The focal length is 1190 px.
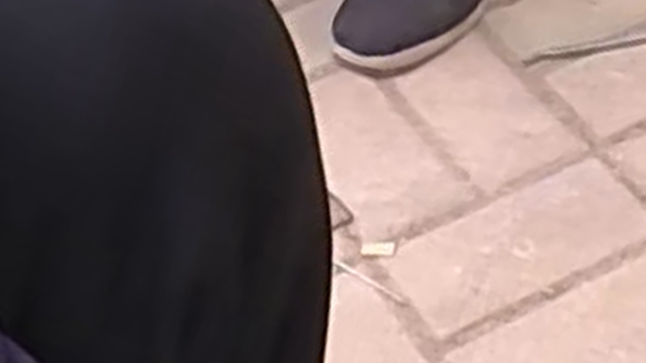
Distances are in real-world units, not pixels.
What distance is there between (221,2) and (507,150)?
0.634 metres

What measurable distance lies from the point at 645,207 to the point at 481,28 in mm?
252

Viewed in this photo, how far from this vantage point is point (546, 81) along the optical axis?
38.62 inches

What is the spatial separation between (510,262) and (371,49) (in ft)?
0.850

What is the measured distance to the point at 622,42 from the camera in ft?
3.304

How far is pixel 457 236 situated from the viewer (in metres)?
0.875

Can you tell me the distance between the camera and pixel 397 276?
0.856 meters

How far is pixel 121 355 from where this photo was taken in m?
0.312

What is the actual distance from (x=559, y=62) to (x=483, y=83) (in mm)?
70

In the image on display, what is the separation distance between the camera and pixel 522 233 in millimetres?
869

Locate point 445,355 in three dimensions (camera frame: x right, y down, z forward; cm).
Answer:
(8.3, 11.8, 80.3)

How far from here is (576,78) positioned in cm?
98.4

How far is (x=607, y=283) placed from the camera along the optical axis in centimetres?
82.5

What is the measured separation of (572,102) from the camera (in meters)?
0.963

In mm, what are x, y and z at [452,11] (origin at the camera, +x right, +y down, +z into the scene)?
(113, -149, 1032)

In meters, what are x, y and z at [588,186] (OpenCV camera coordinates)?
(0.203, 0.004, 0.898)

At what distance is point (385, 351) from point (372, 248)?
0.100 m

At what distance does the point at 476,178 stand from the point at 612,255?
0.131 metres
